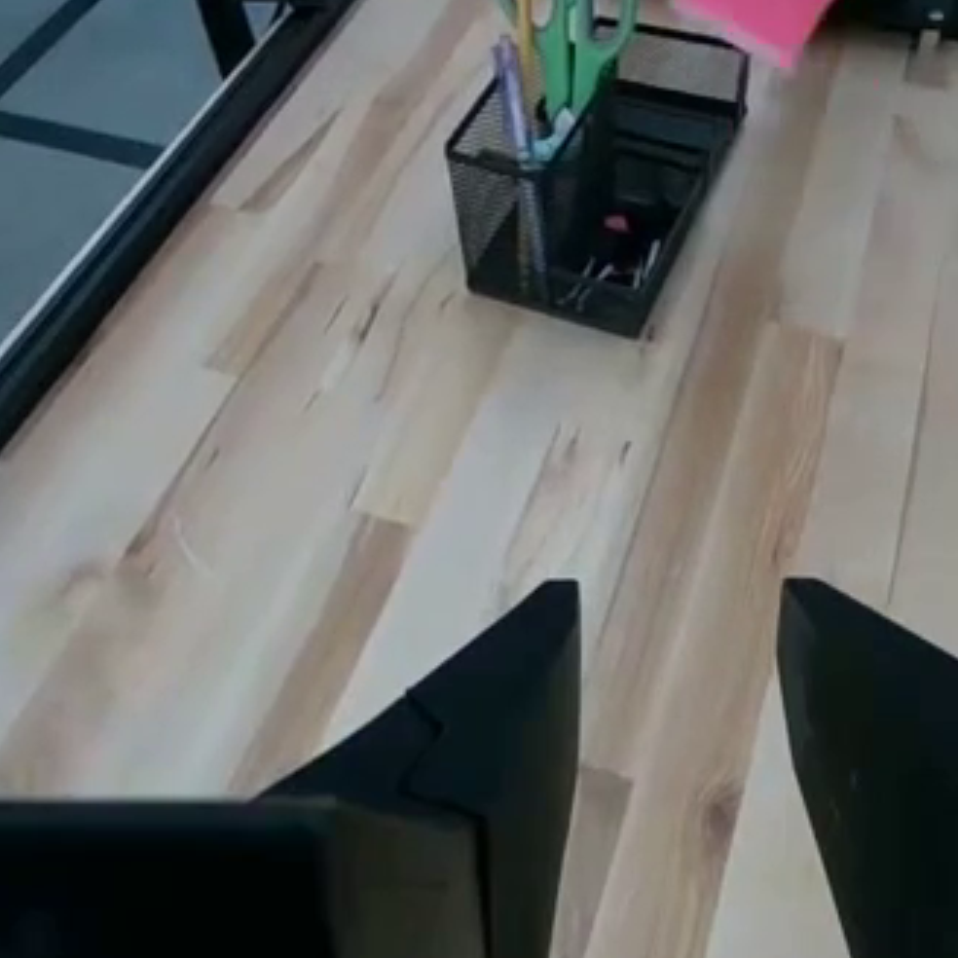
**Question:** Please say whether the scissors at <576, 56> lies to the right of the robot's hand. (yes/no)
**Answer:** No

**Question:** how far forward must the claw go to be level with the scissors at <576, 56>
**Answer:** I'd say 0.42 meters.

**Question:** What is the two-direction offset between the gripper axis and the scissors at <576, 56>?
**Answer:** It's 0.02 meters to the left and 0.09 meters up in the gripper's frame.

